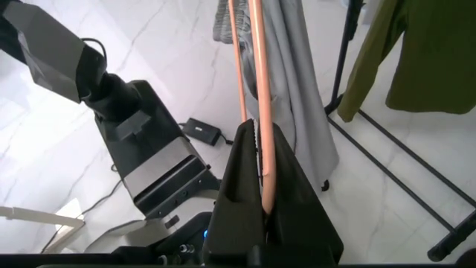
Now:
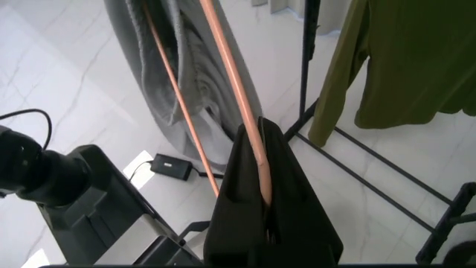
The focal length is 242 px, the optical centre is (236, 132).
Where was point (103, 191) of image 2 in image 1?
[148, 115]
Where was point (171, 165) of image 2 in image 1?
[202, 130]
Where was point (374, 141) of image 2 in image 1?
[405, 134]
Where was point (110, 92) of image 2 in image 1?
[155, 59]
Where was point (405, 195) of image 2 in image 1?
[429, 191]
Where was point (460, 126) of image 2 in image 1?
out of view
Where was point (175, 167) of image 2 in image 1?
[205, 132]
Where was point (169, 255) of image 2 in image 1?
[197, 171]
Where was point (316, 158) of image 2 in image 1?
[341, 142]
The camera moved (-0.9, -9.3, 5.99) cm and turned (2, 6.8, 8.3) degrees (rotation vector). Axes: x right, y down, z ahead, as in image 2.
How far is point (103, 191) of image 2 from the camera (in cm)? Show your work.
Same point in image 1: (148, 115)
Lens distortion: small
Corrected for the turn = (148, 115) rotated by (-2, -6.8, -8.3) degrees = (113, 138)
Disparity in y = 138 - 191 = -53 px
Pixels from centre = 138 - 132 = 6 px
Depth = (focal length · move down - pixels from centre · move ahead) / disparity = (242 · (-9.3) - 6 · 5.99) / (-53) = (-2250.6 - 35.94) / (-53) = -2286.54 / (-53) = 43.1 cm
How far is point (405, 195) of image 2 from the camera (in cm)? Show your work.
Same point in image 1: (429, 191)
Lens distortion: small
Corrected for the turn = (429, 191) rotated by (-2, -6.8, -8.3) degrees = (393, 170)
Disparity in y = 170 - 195 = -25 px
Pixels from centre = 170 - 132 = 38 px
Depth = (focal length · move down - pixels from centre · move ahead) / disparity = (242 · (-9.3) - 38 · 5.99) / (-25) = (-2250.6 - 227.62) / (-25) = -2478.22 / (-25) = 99.1 cm
